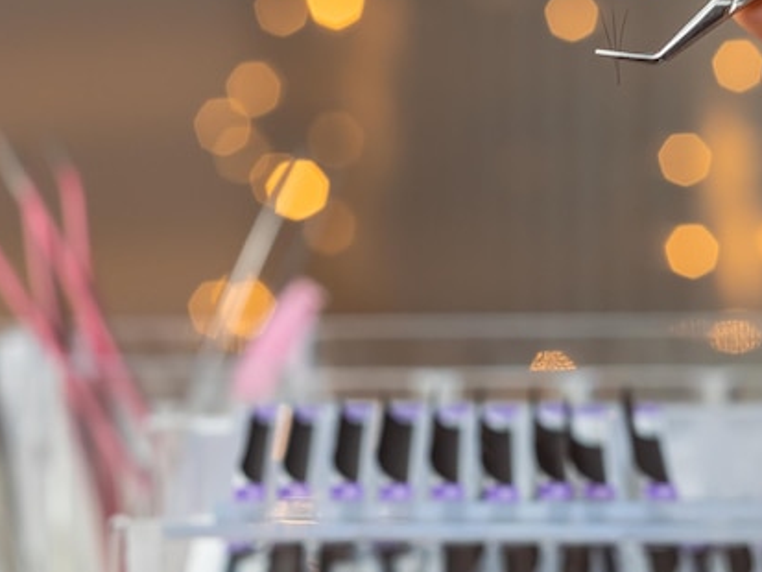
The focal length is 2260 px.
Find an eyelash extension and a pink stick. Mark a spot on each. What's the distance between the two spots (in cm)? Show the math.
Eyelash extension: pixel (613, 35), depth ~ 31.3 cm
Pink stick: pixel (277, 340), depth ~ 57.8 cm
Difference across the image ~ 8.9 cm
Depth difference = 57.8 - 31.3 = 26.5 cm
Straight-line distance = sqrt(difference across the image**2 + depth difference**2) = sqrt(8.9**2 + 26.5**2) = 28.0 cm
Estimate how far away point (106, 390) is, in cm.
53.0
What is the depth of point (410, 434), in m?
0.484
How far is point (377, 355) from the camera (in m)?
0.571
